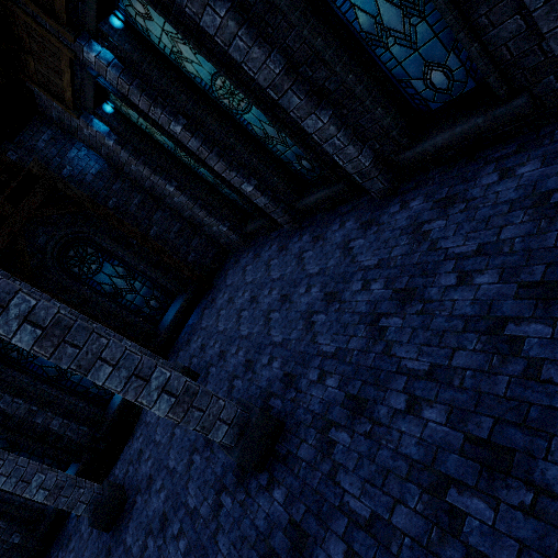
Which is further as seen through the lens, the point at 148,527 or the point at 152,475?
the point at 152,475

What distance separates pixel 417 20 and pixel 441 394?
4150 mm

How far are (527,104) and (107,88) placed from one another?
7.74m

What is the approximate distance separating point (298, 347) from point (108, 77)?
6.51 m

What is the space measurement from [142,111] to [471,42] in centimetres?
668

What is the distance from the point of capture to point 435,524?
2.69m

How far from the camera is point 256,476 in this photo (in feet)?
15.0

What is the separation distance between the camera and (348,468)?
3.58m

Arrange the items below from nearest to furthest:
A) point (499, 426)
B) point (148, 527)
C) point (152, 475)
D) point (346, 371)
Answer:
point (499, 426) → point (346, 371) → point (148, 527) → point (152, 475)

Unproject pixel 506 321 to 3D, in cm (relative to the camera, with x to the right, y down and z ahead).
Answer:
(205, 39, 328)

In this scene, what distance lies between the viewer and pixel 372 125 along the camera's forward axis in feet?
18.1

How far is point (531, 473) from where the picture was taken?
2.46 m

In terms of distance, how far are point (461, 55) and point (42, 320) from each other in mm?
5571

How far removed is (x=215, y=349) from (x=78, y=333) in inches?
192

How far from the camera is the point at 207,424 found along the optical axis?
4260 mm

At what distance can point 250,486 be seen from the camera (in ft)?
14.9

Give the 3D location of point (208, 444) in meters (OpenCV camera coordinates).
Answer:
(-1.27, 2.95, 6.03)

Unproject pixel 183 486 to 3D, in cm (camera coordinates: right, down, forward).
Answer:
(-166, 361, 583)

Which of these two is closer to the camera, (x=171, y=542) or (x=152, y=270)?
(x=171, y=542)

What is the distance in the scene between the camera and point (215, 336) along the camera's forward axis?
8900 millimetres

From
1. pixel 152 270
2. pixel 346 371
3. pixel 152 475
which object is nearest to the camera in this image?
pixel 346 371

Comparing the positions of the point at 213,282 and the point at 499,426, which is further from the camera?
the point at 213,282

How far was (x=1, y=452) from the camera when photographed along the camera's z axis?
6498mm
